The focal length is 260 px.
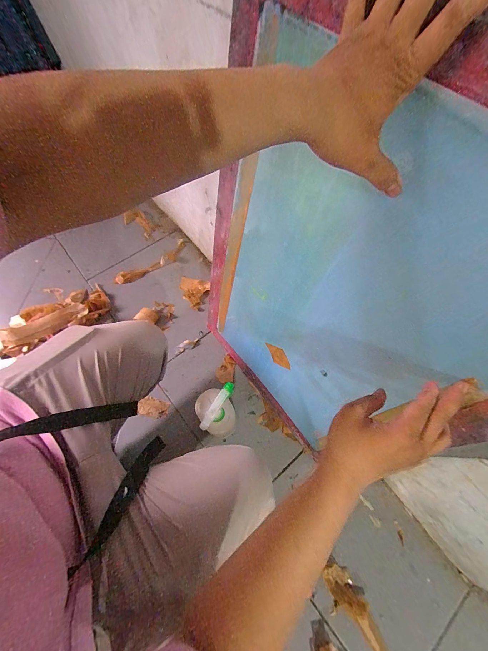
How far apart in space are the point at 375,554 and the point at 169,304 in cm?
80.6

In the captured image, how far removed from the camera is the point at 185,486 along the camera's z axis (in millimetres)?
368

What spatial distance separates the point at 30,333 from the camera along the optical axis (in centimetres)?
68.7

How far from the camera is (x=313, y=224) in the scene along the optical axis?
1.041ft

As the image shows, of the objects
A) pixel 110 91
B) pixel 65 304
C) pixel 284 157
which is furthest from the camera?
pixel 65 304

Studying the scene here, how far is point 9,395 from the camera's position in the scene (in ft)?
1.201

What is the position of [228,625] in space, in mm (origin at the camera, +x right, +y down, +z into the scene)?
(-13, 239, 210)

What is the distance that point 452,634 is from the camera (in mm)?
509

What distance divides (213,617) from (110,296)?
0.791 metres

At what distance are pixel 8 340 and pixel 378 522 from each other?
0.999 m

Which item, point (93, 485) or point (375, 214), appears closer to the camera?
point (375, 214)

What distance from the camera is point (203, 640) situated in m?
0.207

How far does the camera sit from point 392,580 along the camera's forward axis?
552 millimetres

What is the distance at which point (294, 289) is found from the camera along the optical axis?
395mm

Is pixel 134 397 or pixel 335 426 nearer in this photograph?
pixel 335 426

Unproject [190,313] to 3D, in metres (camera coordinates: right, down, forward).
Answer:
(-0.166, -0.038, 0.812)

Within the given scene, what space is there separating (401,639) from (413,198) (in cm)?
78.8

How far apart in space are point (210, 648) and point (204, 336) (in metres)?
0.615

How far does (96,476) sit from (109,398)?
0.131 m

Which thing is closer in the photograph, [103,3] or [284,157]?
[284,157]

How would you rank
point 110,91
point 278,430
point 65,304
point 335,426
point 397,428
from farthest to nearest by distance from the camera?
point 65,304 > point 278,430 > point 335,426 > point 397,428 > point 110,91

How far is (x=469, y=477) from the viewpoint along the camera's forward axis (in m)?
0.369

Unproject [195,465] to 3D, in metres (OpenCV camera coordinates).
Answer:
(-0.073, 0.212, 0.397)
